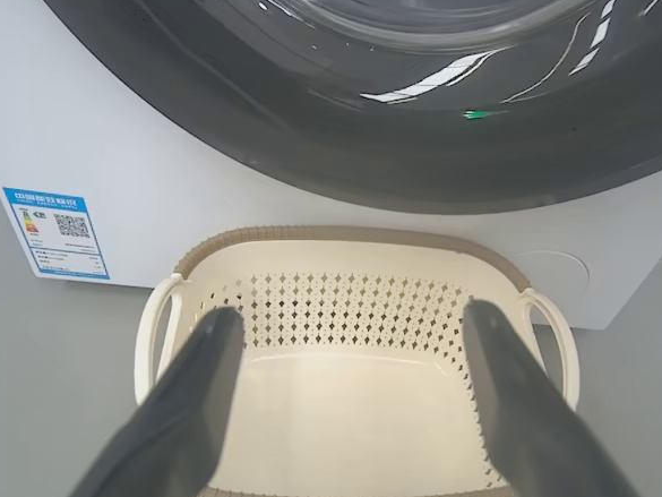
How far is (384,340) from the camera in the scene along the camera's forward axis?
539 millimetres

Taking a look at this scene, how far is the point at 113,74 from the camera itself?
374mm

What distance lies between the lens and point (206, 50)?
331 mm

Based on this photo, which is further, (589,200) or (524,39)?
(589,200)

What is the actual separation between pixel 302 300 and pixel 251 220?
8.8cm

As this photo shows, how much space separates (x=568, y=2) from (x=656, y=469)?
0.404 metres

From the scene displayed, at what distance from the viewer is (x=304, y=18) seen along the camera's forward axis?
1.130 ft

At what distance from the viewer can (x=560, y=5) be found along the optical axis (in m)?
0.338

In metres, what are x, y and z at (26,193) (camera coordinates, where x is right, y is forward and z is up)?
(-0.247, 0.461, 0.045)

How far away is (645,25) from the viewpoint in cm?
30.1

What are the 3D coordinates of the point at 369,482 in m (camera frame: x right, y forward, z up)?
(0.032, 0.458, -0.190)

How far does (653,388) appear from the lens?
0.538 meters

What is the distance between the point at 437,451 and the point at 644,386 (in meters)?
0.232

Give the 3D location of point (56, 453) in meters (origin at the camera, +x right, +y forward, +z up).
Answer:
(-0.214, 0.449, -0.160)

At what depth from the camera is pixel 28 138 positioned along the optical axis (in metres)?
0.418

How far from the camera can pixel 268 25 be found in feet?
1.093

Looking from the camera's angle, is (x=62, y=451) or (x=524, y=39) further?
(x=62, y=451)

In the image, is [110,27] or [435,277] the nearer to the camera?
[110,27]

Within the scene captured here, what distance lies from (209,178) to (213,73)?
0.115 m

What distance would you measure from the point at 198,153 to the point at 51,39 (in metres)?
0.120

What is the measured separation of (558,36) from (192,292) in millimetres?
311
